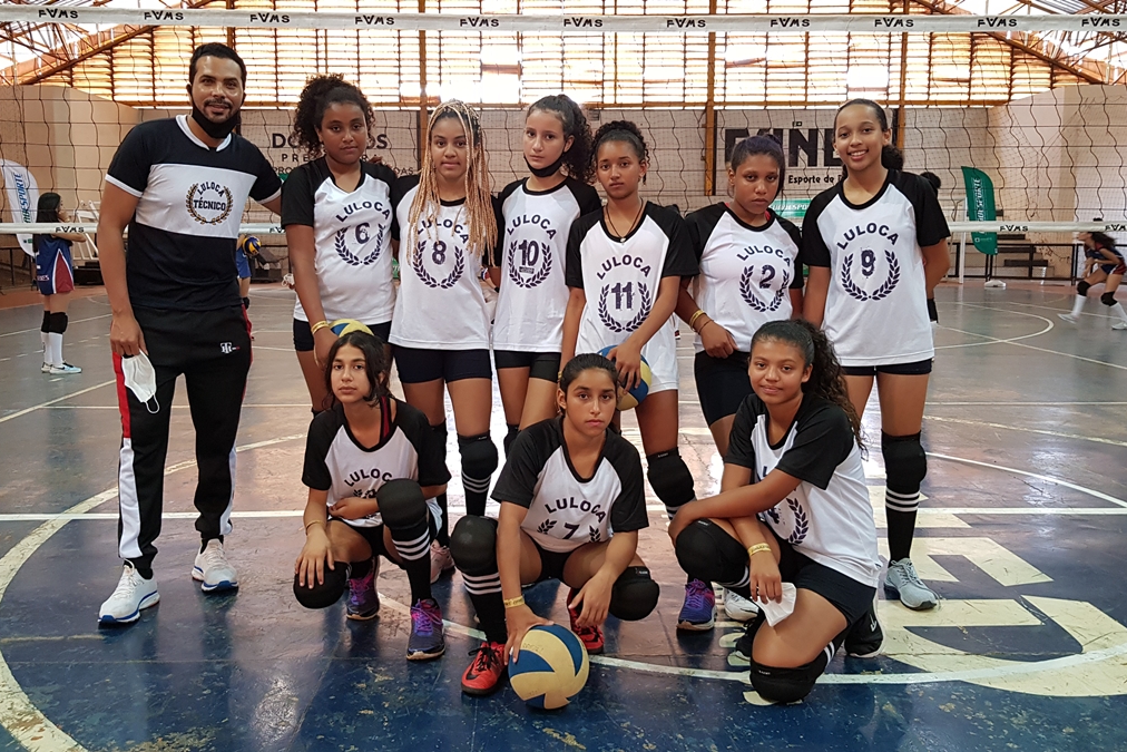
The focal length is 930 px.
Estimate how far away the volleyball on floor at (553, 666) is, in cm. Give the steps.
Edge pixels: (549, 624), (549, 709)
Actual size: about 21.3 cm
Size in the image = 709 - 624 = 85 px
Depth = focal length * actual size / size in the image = 930 * 21.3 / 85 = 233.0 cm
